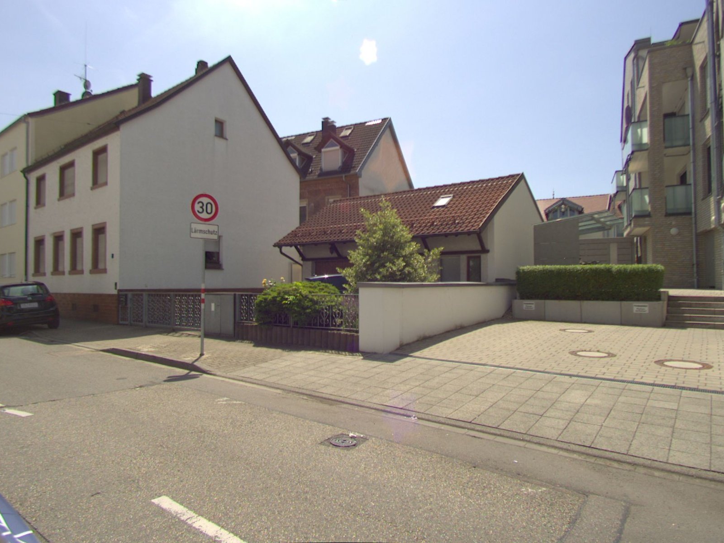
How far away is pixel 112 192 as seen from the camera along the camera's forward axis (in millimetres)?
15927

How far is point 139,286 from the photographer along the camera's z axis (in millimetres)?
16326

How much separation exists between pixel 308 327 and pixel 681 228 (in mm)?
16459

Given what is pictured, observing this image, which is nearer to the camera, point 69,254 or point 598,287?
point 598,287

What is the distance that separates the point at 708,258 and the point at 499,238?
8.78 meters

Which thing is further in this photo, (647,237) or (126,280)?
(647,237)

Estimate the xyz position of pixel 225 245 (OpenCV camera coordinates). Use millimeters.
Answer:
(-6036, -1122, 19689)

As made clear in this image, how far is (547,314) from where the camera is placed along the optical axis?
44.9 ft

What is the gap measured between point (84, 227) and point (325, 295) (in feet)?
40.7

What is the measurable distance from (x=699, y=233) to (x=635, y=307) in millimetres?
8592

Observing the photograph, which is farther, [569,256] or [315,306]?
[569,256]

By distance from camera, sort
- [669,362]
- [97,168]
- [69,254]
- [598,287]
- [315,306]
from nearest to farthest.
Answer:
[669,362], [315,306], [598,287], [97,168], [69,254]

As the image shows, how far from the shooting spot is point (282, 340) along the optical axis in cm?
1038

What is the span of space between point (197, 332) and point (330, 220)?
859 cm

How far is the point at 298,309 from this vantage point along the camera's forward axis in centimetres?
1001

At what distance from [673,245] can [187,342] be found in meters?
18.5

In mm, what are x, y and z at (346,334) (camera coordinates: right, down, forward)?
(-327, 1252, 9276)

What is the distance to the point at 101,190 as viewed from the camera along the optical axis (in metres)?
16.5

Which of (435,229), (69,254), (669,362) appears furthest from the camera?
(69,254)

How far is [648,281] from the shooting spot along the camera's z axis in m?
12.4

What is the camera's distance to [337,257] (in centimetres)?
1873

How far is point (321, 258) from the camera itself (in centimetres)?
1922

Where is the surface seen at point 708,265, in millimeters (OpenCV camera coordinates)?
(13297, -212, 17867)
